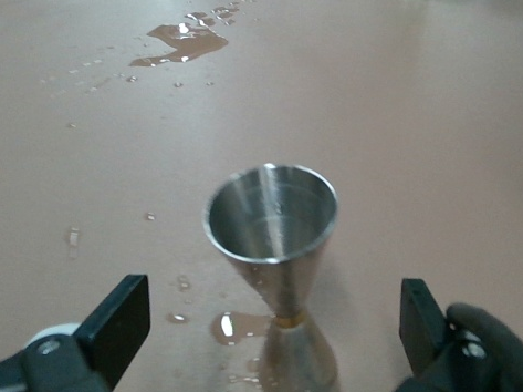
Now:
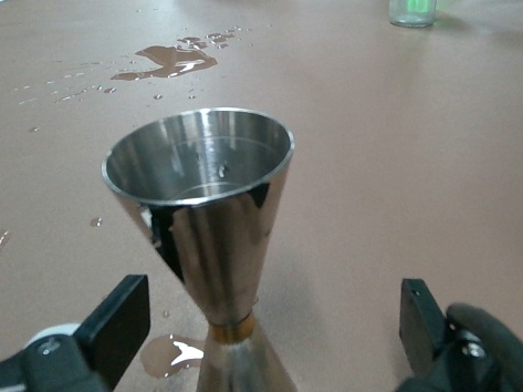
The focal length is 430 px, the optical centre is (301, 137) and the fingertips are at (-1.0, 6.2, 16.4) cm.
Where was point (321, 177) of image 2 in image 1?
[336, 165]
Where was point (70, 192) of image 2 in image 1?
[120, 188]
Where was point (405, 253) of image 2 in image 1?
[412, 235]
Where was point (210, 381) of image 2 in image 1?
[273, 352]
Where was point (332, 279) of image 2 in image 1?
[353, 260]
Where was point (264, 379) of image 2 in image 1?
[313, 350]
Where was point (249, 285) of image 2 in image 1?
[304, 292]
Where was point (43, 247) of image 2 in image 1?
[111, 241]
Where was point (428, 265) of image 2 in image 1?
[432, 246]
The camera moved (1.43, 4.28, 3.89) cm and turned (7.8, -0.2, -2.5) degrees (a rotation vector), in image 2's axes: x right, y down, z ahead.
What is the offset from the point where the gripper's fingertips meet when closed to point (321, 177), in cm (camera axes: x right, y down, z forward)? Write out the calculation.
Match in image 1: (336, 165)
Lens distortion: small
With the camera's turn undone = (336, 165) rotated by (-7.8, 0.2, 2.5) degrees = (336, 226)
Parallax in y = 226 - 177 = 49 px
Pixels from centre = 226 - 137 = 89 px
Depth = (focal length * move down - pixels from centre * move ahead) / parallax = (430 * 4.28 - 89 * 3.89) / 49 = (1840.4 - 346.21) / 49 = 1494.19 / 49 = 30.5 cm
Right of the camera = (x - centre x) * depth / focal length = (321 - 301) * 30.5 / 430 = 1.4 cm
Down from the camera = (y - centre y) * depth / focal length = (177 - 137) * 30.5 / 430 = 2.8 cm
From the fingertips = (right, down, depth) - fingertips = (1.4, 2.8, 30.5) - (-1.0, 6.2, 16.4) = (2.4, -3.4, 14.1) cm
Is that point where the fingertips would close? no
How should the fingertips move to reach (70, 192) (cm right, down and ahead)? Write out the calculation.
Match in image 1: (120, 188)
Lens distortion: small
With the camera's turn undone = (120, 188) rotated by (-7.8, 0.2, 2.5) degrees = (114, 240)
Parallax in y = 240 - 192 = 48 px
Pixels from centre = 240 - 137 = 103 px
Depth = (focal length * move down - pixels from centre * move ahead) / parallax = (430 * 4.28 - 103 * 3.89) / 48 = (1840.4 - 400.67) / 48 = 1439.73 / 48 = 30.0 cm
Right of the camera ≈ -16.3 cm
Down from the camera ≈ 3.8 cm
From the fingertips = (right, down, depth) - fingertips = (-16.3, 3.8, 30.0) - (-1.0, 6.2, 16.4) = (-15.3, -2.4, 13.6) cm
Is that point where the fingertips would close? no
